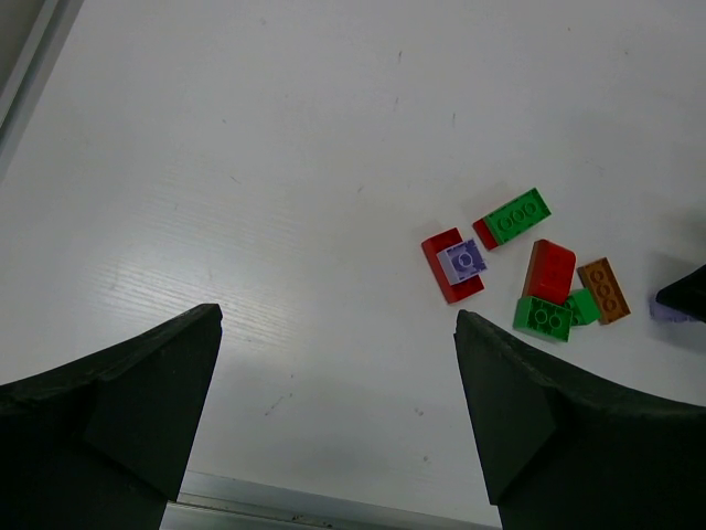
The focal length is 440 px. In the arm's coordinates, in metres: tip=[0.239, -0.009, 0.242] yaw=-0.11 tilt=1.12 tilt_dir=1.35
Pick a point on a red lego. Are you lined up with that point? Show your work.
Red lego: pixel (553, 262)
Going straight down, the gripper lands at: (284, 345)
Gap right in the image: about 0.251 m
Gap up in the image: about 0.084 m
Image right, in the arm's axes = (cos(yaw), sin(yaw)) = (cos(-0.11), sin(-0.11)) = (0.994, -0.110)
Image up, in the arm's axes = (-sin(yaw), cos(yaw)) = (0.110, 0.994)
Move = gap right * image right + gap up * image up = 0.251 * (0.994, -0.110) + 0.084 * (0.110, 0.994) = (0.259, 0.056) m
Goal = tip + move = (0.239, -0.009) + (0.259, 0.056) = (0.498, 0.047) m
Distance to move = sqrt(0.259^2 + 0.056^2) = 0.265 m
Lined up (within 0.02 m)? 0.265 >= 0.02, so no
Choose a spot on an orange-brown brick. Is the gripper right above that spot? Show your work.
Orange-brown brick: pixel (597, 275)
Going straight down, the gripper lands at: (284, 345)
Gap right in the image: about 0.319 m
Gap up in the image: about 0.079 m
Image right, in the arm's axes = (cos(yaw), sin(yaw)) = (cos(-0.11), sin(-0.11)) = (0.994, -0.110)
Image up, in the arm's axes = (-sin(yaw), cos(yaw)) = (0.110, 0.994)
Move = gap right * image right + gap up * image up = 0.319 * (0.994, -0.110) + 0.079 * (0.110, 0.994) = (0.326, 0.043) m
Goal = tip + move = (0.239, -0.009) + (0.326, 0.043) = (0.565, 0.034) m
Distance to move = sqrt(0.326^2 + 0.043^2) = 0.329 m
Lined up (within 0.02 m)? 0.329 >= 0.02, so no
